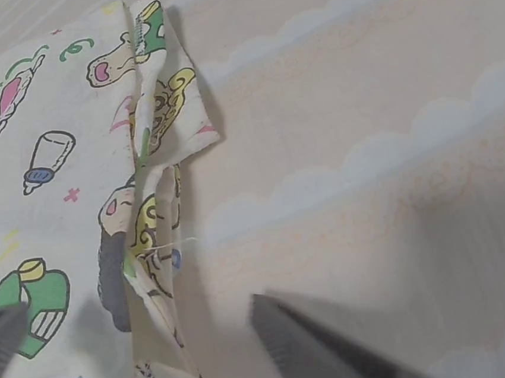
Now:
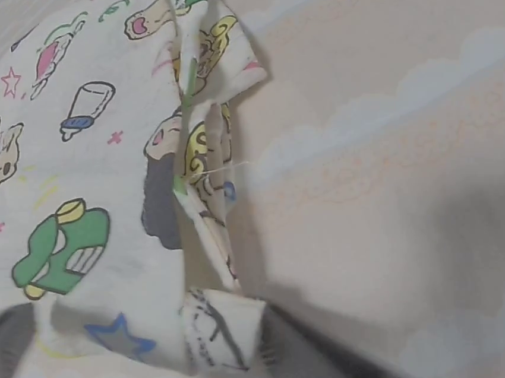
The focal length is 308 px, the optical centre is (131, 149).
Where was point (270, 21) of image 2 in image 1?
[227, 75]
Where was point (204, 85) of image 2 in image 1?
[158, 145]
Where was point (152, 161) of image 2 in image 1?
[106, 235]
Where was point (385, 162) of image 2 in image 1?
[323, 238]
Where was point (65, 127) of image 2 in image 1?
[27, 180]
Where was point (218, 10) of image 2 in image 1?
[178, 59]
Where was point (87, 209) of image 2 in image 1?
[47, 270]
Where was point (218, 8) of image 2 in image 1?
[178, 56]
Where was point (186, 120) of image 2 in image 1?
[139, 188]
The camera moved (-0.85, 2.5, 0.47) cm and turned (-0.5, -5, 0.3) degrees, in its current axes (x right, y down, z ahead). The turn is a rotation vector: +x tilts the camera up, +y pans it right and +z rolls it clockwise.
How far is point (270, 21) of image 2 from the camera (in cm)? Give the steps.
Match in image 1: (227, 75)
Lens distortion: too large to triangulate
Estimated depth ≈ 14.1 cm
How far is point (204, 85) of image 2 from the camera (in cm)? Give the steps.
Match in image 1: (158, 145)
Lens distortion: small
Corrected for the turn = (158, 145) rotated by (0.5, 5, -0.3) degrees = (185, 142)
Disparity in y = 142 − 85 = 57 px
Pixels from centre = 142 − 149 = -7 px
Depth = (focal length × move down − pixels from centre × move ahead) / disparity = (308 × 2.5 − (-7) × 0.47) / 57 = (770 − (-3.29)) / 57 = 773.29 / 57 = 13.6 cm
